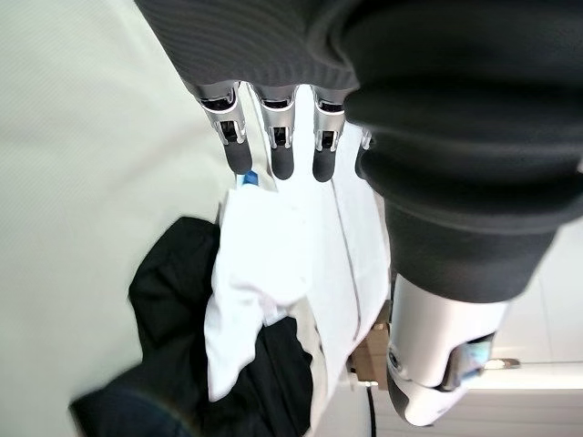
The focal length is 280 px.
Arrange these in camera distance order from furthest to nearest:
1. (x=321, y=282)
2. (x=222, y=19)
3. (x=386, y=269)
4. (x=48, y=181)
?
(x=386, y=269), (x=321, y=282), (x=48, y=181), (x=222, y=19)

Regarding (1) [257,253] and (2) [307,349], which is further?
(2) [307,349]

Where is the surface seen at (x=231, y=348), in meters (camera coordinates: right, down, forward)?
(-0.072, 0.119, 0.298)

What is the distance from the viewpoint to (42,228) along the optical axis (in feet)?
0.755

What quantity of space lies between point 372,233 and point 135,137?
0.968 meters

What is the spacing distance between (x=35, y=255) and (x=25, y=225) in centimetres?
2.5

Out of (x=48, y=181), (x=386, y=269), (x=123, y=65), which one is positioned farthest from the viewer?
(x=386, y=269)

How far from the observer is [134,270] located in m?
0.281

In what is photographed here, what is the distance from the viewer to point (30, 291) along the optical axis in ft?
0.724

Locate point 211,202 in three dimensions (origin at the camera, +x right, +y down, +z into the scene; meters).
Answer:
(-0.121, -0.043, 0.389)

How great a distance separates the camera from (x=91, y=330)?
0.246 meters

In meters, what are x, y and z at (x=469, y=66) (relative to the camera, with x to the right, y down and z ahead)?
(0.024, -0.024, 0.042)

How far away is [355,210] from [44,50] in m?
0.879

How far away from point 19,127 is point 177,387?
0.853ft

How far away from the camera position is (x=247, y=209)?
0.395m

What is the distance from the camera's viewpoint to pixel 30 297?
8.68 inches

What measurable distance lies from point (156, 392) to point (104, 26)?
364 millimetres

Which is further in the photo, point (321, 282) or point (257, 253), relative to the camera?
point (321, 282)

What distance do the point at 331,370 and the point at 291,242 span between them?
0.359m

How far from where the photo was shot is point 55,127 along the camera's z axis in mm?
244

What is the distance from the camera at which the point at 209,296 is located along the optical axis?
0.323 m

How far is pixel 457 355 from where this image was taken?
6.1 cm

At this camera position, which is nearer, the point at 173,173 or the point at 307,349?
the point at 173,173
